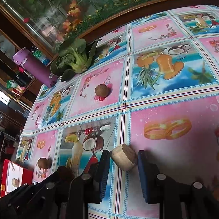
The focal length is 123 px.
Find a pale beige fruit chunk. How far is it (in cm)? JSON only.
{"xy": [124, 160], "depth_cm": 11.5}
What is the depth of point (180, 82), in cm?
14.6
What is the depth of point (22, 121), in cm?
272.3
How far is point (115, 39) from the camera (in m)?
0.31
